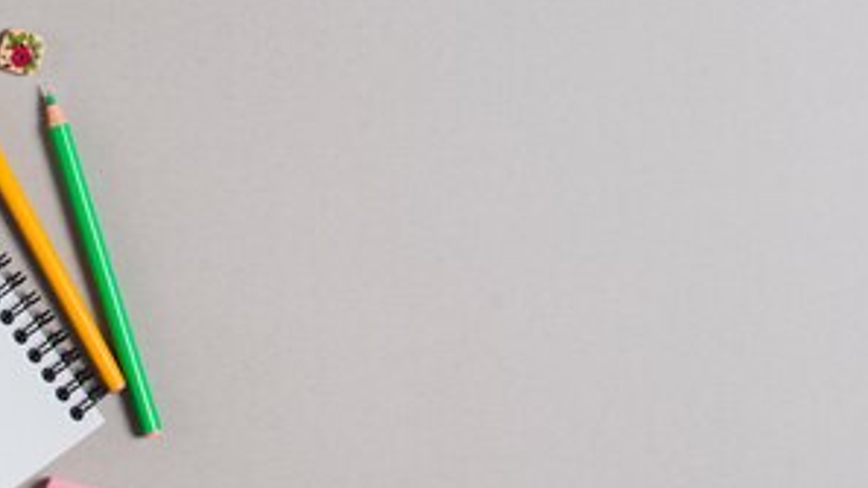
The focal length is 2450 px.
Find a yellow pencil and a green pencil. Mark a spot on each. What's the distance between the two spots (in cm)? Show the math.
Yellow pencil: pixel (33, 235), depth ≈ 90.3 cm
Green pencil: pixel (100, 264), depth ≈ 89.9 cm
Offset across the image ≈ 2.7 cm
Depth offset = 90.3 − 89.9 = 0.4 cm
Straight-line distance = √(offset across the image² + depth offset²) = √(2.7² + 0.4²) = 2.7 cm
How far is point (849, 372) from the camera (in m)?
0.911
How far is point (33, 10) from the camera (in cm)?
90.8
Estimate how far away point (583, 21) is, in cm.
91.3
